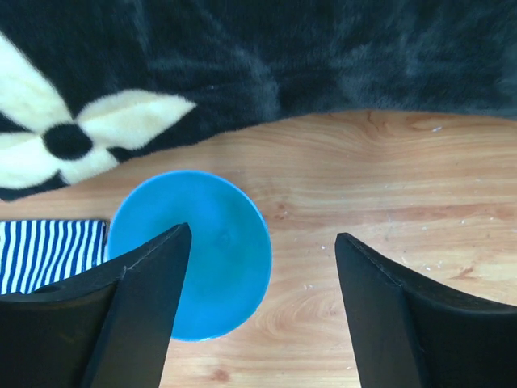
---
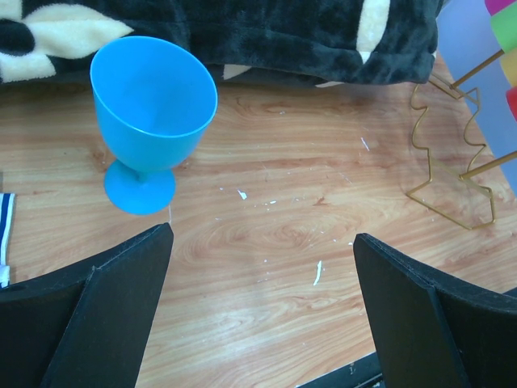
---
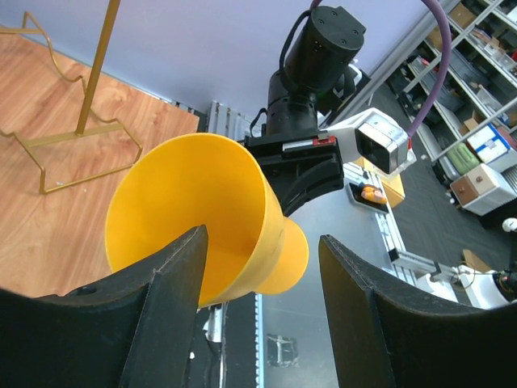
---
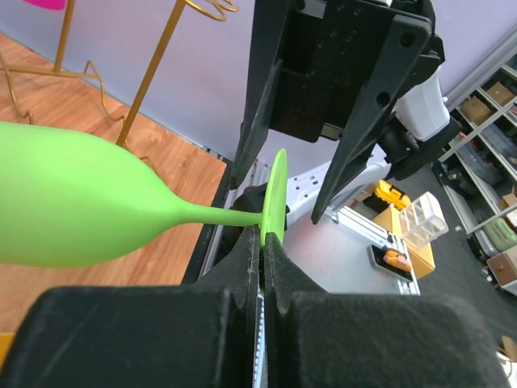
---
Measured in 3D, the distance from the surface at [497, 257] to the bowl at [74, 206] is 426.5 centimeters.
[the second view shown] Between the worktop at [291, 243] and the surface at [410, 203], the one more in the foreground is the worktop at [291, 243].
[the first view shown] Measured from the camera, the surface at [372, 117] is 32.7 centimeters away.
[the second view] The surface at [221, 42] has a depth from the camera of 32.0 centimeters.
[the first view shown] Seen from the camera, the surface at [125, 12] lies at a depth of 15.8 centimeters.
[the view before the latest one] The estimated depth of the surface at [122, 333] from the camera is 6.1 centimeters.
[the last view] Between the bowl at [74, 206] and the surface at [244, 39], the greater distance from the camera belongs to the surface at [244, 39].
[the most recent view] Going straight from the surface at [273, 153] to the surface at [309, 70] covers 62.3 centimeters.
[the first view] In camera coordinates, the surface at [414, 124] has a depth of 32.5 centimeters.
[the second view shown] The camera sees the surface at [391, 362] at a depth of 10.5 centimeters.
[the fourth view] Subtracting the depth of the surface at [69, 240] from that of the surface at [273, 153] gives 68.2 centimeters.
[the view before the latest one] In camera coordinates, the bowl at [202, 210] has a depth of 19.6 centimeters.
